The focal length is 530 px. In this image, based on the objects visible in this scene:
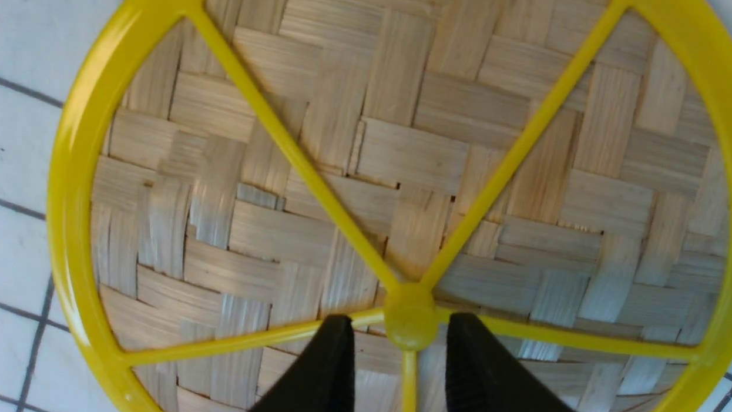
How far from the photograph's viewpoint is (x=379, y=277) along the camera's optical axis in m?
0.149

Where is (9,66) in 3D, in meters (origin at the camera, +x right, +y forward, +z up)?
(-0.108, 0.165, 0.042)

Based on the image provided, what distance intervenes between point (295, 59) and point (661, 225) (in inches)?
4.37

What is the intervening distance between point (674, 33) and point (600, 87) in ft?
0.078

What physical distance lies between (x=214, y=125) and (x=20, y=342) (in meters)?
0.118

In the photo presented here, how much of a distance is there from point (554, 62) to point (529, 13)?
1.4 cm

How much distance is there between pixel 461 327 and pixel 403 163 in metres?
0.055

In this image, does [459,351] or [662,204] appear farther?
[662,204]

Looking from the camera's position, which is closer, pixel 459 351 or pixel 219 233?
pixel 459 351

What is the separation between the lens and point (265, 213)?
5.94 inches

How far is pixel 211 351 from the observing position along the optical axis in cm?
16.6

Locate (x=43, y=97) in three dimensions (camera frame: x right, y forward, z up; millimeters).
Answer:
(-99, 168, 33)

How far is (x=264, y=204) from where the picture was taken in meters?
0.150

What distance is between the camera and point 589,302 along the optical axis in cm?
15.2

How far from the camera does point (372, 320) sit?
15.3 centimetres

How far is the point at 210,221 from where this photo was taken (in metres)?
0.153

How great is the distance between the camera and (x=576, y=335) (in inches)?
6.11

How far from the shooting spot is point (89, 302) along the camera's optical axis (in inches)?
6.69

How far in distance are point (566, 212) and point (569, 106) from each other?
0.028m

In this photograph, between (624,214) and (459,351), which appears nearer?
(459,351)

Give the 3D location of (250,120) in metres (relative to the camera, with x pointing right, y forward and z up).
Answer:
(-0.031, 0.145, 0.023)
